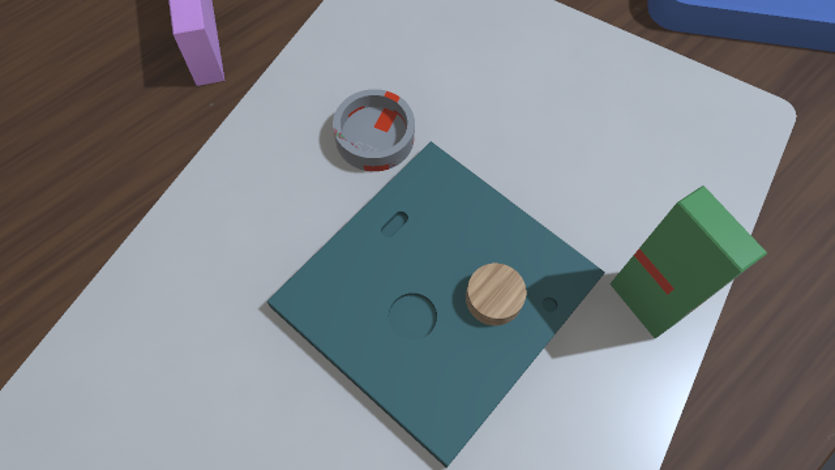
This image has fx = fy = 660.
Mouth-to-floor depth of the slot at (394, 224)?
roughly 0.5 cm
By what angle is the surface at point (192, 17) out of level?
roughly 0 deg
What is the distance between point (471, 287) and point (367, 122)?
roughly 13.4 cm
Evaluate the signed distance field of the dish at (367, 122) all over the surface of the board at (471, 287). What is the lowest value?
roughly 0.7 cm
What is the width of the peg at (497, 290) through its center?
roughly 3.1 cm
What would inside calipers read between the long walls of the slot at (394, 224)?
roughly 0.9 cm
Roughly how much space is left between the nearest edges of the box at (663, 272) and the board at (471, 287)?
roughly 0.6 cm
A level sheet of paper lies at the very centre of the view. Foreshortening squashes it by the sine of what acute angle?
roughly 66 deg
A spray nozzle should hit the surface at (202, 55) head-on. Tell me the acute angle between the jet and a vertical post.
roughly 90 deg
